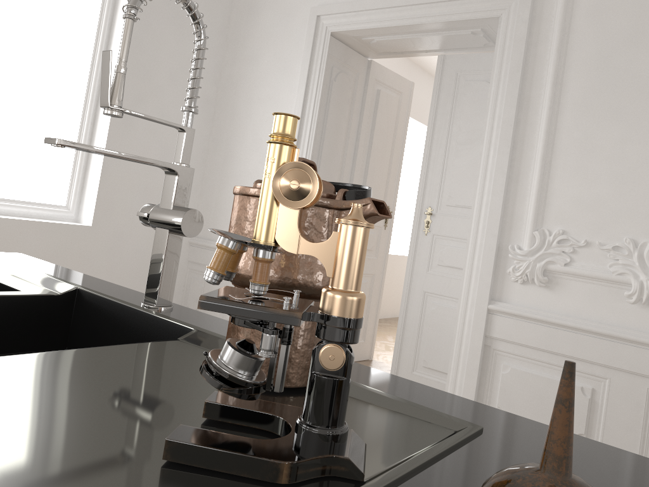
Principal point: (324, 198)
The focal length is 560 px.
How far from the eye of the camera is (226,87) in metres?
4.47

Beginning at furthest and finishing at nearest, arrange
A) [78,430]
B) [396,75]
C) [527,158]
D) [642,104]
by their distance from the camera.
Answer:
[396,75]
[527,158]
[642,104]
[78,430]

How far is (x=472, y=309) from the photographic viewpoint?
10.1 ft

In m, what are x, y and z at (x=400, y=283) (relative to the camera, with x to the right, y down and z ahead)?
(1.01, 1.12, 7.43)

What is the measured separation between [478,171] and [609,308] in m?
0.97

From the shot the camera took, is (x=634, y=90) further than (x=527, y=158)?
No

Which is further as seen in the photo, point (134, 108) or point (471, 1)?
point (134, 108)

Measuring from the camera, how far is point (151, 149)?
160 inches

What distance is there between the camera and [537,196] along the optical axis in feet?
9.65

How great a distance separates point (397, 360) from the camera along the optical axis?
392 centimetres

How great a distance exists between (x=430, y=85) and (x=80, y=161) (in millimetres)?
4987

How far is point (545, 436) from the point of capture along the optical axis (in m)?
0.64

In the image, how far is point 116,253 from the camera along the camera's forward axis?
393 cm

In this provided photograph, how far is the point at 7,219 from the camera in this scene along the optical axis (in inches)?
130

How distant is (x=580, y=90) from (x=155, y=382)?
285 cm

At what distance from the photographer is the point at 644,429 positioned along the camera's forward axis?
2561mm

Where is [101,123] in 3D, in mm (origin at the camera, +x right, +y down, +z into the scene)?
(-1524, -511, 3833)

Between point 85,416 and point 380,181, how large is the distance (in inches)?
164

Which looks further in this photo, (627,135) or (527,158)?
(527,158)

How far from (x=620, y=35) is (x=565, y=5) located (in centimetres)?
33

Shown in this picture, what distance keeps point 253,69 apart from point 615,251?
283 centimetres

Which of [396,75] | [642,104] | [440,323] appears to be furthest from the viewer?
[396,75]

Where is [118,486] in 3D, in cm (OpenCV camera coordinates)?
(-14, 20, 39)
